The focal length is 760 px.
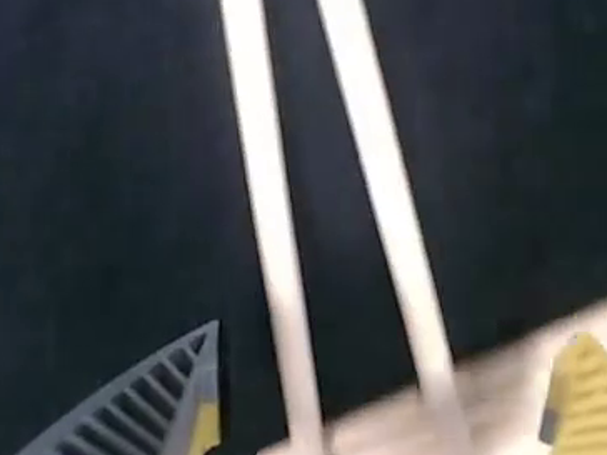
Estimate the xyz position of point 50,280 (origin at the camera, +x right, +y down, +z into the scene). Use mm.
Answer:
(-43, 9, 128)

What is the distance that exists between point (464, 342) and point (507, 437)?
21mm

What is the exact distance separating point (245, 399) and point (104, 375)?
2.6 cm

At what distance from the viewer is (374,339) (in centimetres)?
13.5

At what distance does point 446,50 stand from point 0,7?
65 mm

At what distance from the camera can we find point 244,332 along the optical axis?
0.134m

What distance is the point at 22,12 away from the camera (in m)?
0.109

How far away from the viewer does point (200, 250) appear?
0.127 m

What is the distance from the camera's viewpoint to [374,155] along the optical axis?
12.0 cm

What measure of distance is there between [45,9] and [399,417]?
0.092 metres

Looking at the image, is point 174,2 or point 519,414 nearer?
point 174,2

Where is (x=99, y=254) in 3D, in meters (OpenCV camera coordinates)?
(-0.034, 0.004, 0.126)

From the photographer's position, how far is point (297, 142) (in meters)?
0.119

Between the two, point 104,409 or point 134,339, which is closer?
point 104,409

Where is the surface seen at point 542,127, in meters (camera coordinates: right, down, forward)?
(0.037, -0.015, 0.119)

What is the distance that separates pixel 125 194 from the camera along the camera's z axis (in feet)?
0.399

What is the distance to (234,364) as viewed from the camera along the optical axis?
0.137 m

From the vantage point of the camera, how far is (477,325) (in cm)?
13.5
